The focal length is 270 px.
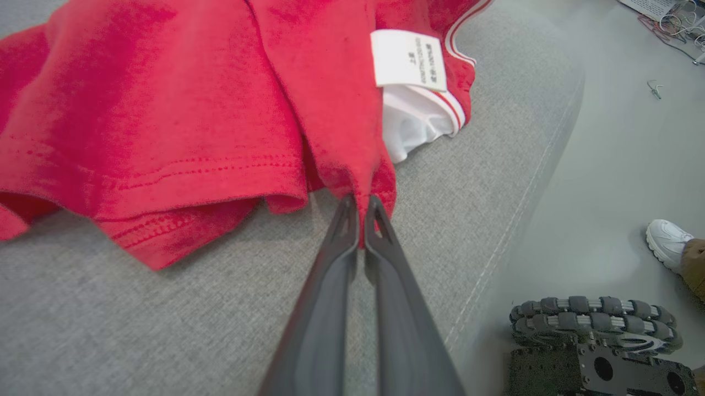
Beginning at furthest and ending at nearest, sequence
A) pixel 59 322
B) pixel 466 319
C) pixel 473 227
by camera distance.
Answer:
1. pixel 473 227
2. pixel 466 319
3. pixel 59 322

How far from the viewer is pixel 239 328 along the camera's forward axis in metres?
0.107

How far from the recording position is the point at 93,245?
107 mm

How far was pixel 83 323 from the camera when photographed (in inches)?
3.68

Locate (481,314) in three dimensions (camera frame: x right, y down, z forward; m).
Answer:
(0.071, 0.070, 0.147)

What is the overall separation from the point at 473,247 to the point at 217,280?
14.0 centimetres

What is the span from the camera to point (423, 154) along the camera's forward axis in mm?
185

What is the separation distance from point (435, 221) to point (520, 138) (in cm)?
10.7

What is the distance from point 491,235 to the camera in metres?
0.172

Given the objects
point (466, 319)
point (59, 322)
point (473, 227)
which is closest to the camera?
point (59, 322)

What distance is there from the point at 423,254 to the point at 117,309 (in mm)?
139

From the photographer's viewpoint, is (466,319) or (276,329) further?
(466,319)

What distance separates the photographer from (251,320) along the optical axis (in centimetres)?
10.9

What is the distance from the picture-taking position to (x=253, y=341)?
10.6 centimetres

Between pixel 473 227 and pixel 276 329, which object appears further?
pixel 473 227

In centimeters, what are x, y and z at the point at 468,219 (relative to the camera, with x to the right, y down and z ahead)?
(7.4, 1.9, 17.1)

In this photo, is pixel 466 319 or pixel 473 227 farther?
pixel 473 227

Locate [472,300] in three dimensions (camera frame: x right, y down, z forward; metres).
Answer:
(0.066, 0.062, 0.147)

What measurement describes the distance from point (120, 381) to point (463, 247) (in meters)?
0.167

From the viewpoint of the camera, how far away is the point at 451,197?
174 millimetres

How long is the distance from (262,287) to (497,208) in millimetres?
157

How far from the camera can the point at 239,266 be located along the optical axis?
0.118m

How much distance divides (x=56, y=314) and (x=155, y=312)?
1.36 inches
